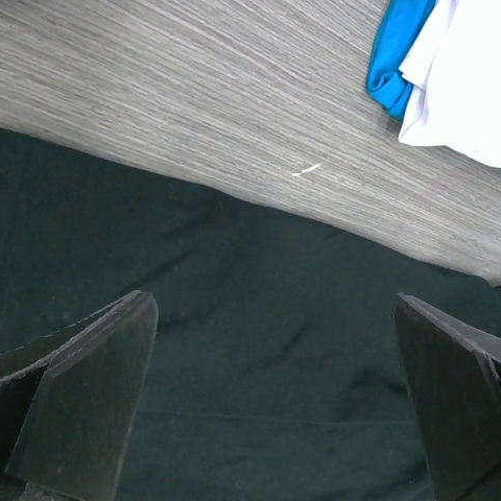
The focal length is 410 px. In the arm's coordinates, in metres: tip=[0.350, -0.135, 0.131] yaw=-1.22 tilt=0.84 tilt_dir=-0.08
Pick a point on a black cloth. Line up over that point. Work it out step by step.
Black cloth: pixel (276, 396)
Spot straight below the gripper: (195, 260)
Error right in the picture ≈ 0.054 m
Error up in the picture ≈ -0.099 m
Picture right, in the arm's axes = (cos(yaw), sin(yaw)) = (cos(-1.22), sin(-1.22)) = (0.344, -0.939)
Picture up, in the arm's axes = (-sin(yaw), cos(yaw)) = (0.939, 0.344)
Move = error right × picture right + error up × picture up = 0.054 × (0.344, -0.939) + (-0.099) × (0.939, 0.344) = (-0.074, -0.085) m
New position = tip + move = (0.350, -0.135) + (-0.074, -0.085) = (0.276, -0.220) m
Length of the move = √((-0.074)² + (-0.085)²) = 0.113 m
Lined up to begin with (within 0.02 m)? 0.113 ≥ 0.02, so no
